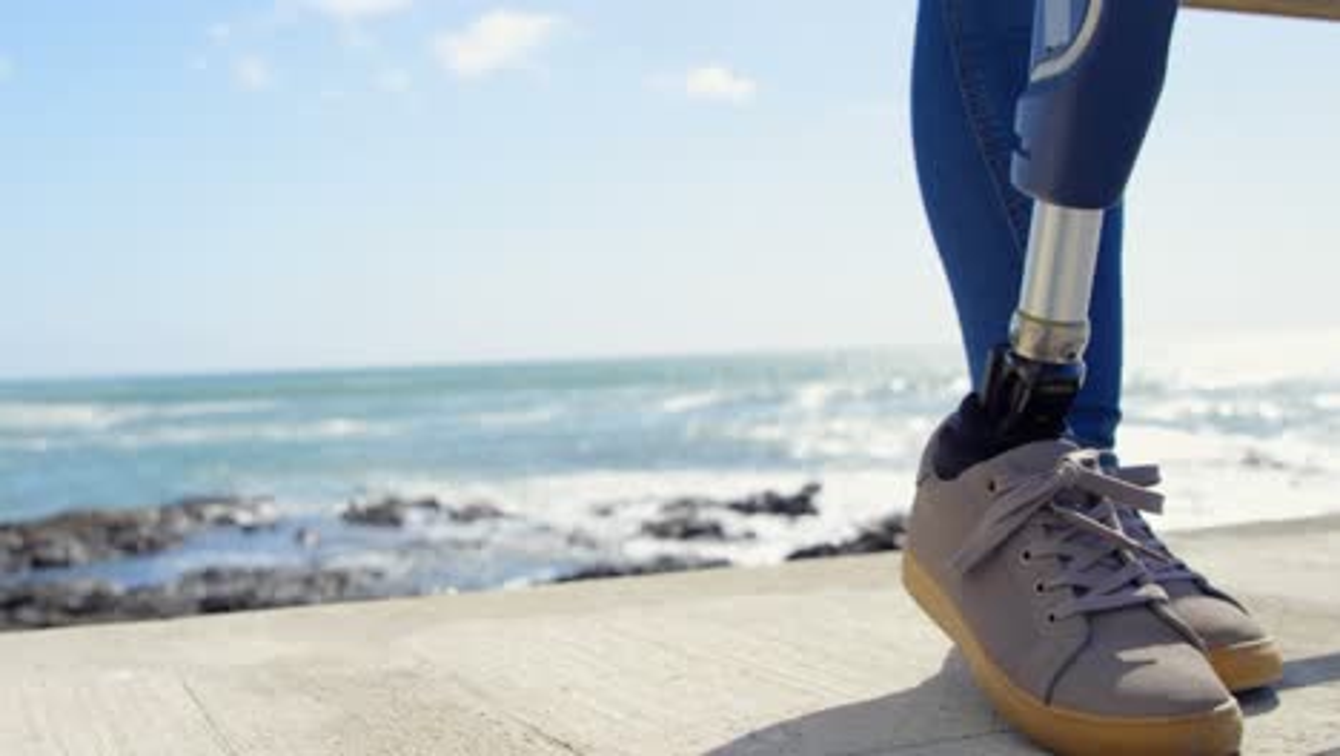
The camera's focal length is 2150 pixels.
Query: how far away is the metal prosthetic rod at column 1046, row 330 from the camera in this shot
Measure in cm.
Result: 109.8 centimetres
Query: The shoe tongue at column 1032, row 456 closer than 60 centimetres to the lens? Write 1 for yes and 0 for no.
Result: 0
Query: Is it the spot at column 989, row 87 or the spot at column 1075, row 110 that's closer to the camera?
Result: The spot at column 1075, row 110
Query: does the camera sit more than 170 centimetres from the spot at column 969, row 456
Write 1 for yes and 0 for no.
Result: 0
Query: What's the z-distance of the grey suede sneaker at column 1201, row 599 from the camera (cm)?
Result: 118.8 centimetres
